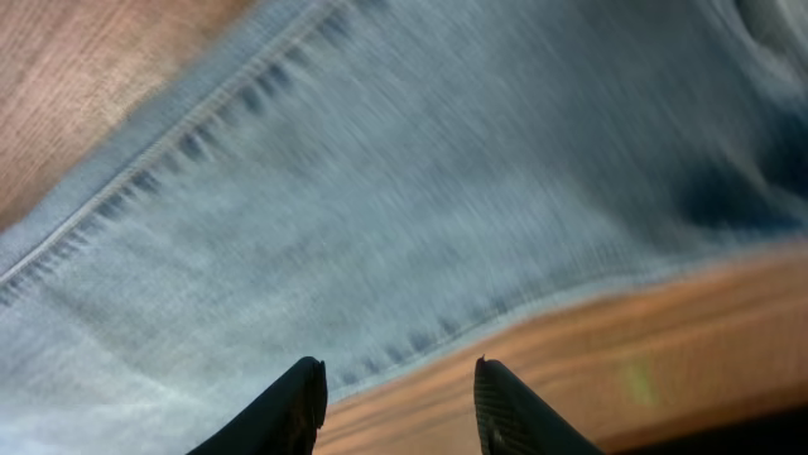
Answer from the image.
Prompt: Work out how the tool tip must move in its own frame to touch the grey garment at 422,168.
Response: 0.007 meters to the right, 0.030 meters up, 0.066 meters forward

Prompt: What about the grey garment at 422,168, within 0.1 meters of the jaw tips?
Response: Yep

